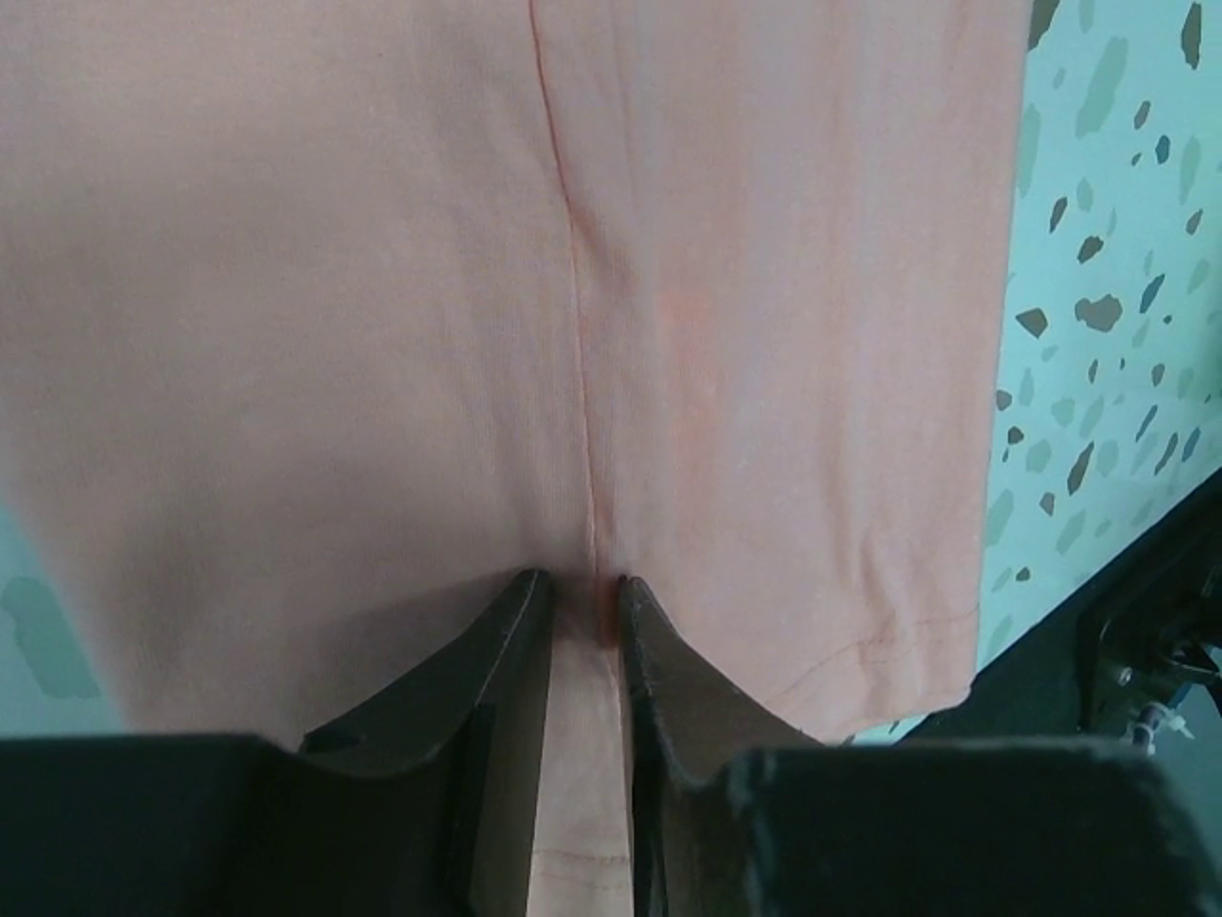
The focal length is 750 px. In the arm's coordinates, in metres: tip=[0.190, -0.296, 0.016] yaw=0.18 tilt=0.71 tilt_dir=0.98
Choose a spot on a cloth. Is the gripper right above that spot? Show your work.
Cloth: at (405, 300)
Spot straight below the gripper: (562, 570)
Error right in the image ≈ -0.028 m
Error up in the image ≈ 0.057 m
Image right, in the arm's axes = (cos(yaw), sin(yaw)) = (cos(0.18), sin(0.18)) = (0.984, 0.179)
Image up, in the arm's axes = (-sin(yaw), cos(yaw)) = (-0.179, 0.984)
Move = error right × image right + error up × image up = -0.028 × (0.984, 0.179) + 0.057 × (-0.179, 0.984) = (-0.038, 0.051) m
Goal = tip + move = (0.190, -0.296) + (-0.038, 0.051) = (0.152, -0.245) m
Length of the move = √((-0.038)² + 0.051²) = 0.064 m
Lined up (within 0.02 m)? 0.064 ≥ 0.02, so no
